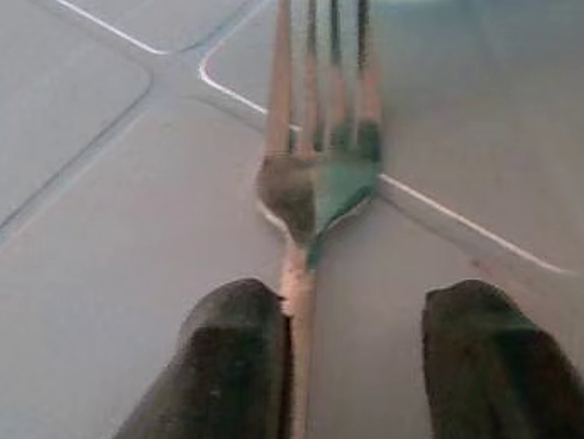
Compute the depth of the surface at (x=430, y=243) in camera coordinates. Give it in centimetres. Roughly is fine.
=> About 11 centimetres.
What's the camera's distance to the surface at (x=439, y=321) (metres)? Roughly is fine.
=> About 0.10 metres.
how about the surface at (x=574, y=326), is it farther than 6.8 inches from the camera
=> No.
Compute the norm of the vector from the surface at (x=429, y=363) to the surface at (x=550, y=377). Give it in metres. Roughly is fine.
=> About 0.02 metres.
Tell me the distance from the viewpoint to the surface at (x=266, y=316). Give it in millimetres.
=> About 93 millimetres.
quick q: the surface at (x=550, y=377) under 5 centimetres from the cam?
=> No.
